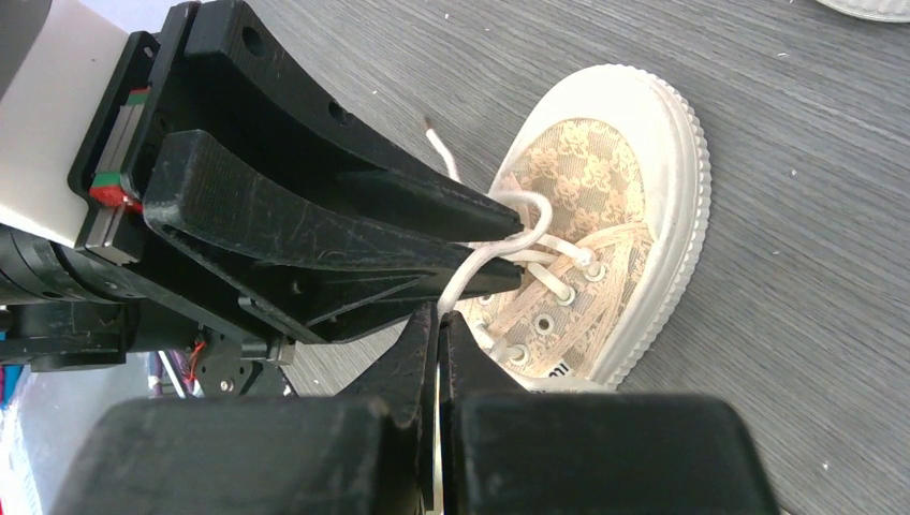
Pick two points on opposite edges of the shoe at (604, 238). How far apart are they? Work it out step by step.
Physical size ≈ 9.8 cm
Edge pixels: (492, 182), (688, 280)
Size in pixels = √((688 - 492)² + (280 - 182)²) = 219 px
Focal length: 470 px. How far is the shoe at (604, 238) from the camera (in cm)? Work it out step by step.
Distance from the camera = focal length · physical size / size in pixels = 470 · 9.8 / 219 = 21.0 cm
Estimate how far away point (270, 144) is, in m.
0.142
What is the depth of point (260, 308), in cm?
14.1
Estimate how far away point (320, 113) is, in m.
0.140
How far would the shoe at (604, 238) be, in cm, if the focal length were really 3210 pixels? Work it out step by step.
Distance from the camera = focal length · physical size / size in pixels = 3210 · 9.8 / 219 = 143.6 cm
